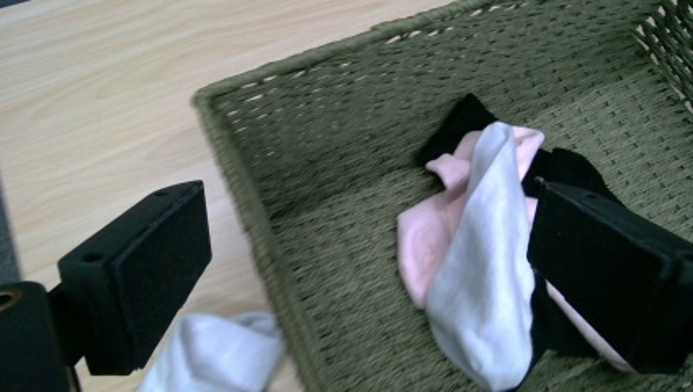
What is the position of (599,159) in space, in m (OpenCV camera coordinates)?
(0.212, -0.031, 0.295)

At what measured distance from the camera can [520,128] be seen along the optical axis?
0.28 meters

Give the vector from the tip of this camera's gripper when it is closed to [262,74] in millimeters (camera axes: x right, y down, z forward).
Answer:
(-50, -61, 59)

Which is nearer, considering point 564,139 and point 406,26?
point 406,26

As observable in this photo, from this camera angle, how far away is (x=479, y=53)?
0.796 ft

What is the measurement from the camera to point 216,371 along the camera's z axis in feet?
0.70

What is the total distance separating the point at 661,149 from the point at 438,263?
22.8 cm

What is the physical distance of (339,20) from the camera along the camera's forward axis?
12.68 inches

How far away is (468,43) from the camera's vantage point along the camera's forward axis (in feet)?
0.73

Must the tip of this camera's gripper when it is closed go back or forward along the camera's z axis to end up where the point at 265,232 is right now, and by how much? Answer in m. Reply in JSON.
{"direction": "forward", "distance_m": 0.052}

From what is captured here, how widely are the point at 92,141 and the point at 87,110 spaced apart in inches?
1.11

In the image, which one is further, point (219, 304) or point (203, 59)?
point (203, 59)

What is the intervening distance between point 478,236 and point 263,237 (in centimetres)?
13.3

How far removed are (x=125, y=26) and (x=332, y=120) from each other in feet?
0.71

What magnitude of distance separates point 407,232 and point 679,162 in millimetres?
248

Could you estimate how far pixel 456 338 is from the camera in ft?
0.68

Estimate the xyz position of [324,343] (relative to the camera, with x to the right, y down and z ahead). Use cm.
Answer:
(-1.5, 10.1, 24.3)

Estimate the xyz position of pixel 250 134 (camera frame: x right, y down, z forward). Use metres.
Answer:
(-0.057, -0.036, 0.210)

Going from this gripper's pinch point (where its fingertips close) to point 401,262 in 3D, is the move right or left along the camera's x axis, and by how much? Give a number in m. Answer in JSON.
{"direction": "right", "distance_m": 0.028}

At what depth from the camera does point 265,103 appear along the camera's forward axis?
18.9 centimetres

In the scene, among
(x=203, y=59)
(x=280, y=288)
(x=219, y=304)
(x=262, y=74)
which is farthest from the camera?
(x=203, y=59)

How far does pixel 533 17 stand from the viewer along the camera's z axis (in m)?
0.23

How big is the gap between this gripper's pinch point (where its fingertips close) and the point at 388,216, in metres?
0.16

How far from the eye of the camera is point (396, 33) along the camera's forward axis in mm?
185

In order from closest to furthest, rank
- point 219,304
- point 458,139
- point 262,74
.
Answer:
point 262,74 < point 219,304 < point 458,139

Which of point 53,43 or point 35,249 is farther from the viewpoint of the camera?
point 53,43

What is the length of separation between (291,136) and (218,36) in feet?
0.48
